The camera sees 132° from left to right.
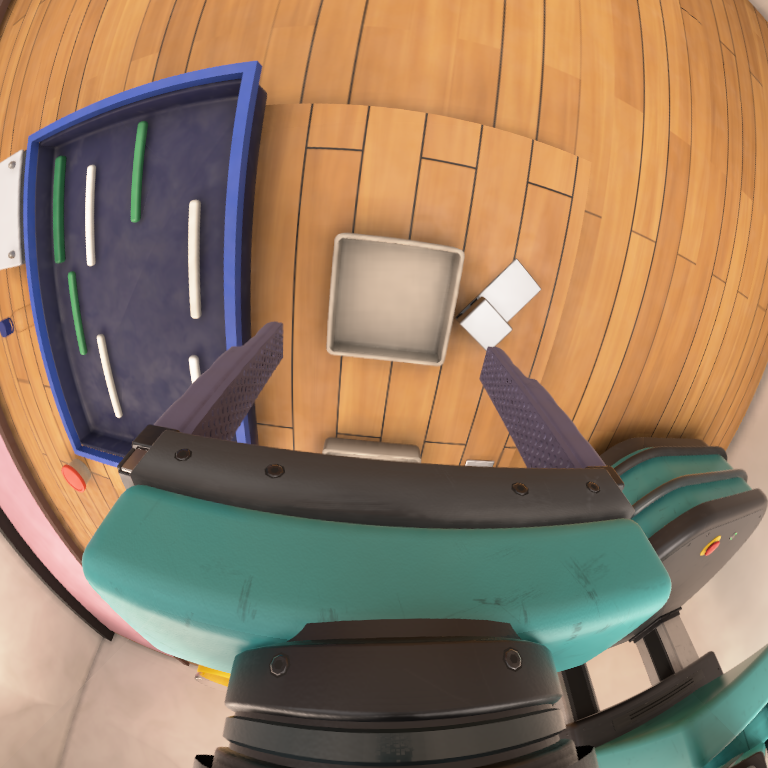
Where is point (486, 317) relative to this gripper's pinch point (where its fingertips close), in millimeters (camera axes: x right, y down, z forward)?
(110, -51, 136)

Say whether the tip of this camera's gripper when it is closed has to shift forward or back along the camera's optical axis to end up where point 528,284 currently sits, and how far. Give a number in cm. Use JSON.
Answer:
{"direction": "forward", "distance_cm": 14.0}

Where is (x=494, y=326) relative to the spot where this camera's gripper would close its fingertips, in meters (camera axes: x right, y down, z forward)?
(0.120, -0.042, 0.140)

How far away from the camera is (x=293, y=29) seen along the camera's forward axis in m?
0.241

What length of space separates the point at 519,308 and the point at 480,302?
0.197ft

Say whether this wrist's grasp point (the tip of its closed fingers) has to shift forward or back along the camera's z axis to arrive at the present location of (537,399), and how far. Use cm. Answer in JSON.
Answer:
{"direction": "back", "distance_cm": 6.3}

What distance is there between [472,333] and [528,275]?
0.097 metres

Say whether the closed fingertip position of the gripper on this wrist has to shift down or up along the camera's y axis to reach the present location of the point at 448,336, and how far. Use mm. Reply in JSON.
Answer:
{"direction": "up", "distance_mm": 30}

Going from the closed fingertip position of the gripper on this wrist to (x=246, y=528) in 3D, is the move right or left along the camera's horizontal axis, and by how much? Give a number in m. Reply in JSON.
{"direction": "left", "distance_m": 0.026}

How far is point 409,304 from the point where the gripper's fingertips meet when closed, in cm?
16.8

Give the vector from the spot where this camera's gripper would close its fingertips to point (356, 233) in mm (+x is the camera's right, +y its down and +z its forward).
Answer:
(-30, -138, 119)

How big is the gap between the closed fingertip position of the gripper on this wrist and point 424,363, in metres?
0.162

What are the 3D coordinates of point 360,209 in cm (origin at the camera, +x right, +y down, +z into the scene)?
(-2.4, -18.2, 31.4)

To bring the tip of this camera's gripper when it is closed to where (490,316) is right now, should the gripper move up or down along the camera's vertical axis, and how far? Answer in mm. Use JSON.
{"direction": "up", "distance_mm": 52}

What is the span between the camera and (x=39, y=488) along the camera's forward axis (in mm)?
628

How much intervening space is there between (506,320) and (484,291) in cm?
4.5

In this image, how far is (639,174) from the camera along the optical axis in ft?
1.049

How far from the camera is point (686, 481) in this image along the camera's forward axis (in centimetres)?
35.2

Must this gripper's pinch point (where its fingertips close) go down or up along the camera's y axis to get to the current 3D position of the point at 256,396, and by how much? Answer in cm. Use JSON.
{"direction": "down", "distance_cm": 2.7}

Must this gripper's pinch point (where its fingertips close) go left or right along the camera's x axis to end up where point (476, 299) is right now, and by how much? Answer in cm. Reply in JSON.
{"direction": "right", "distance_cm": 10.3}
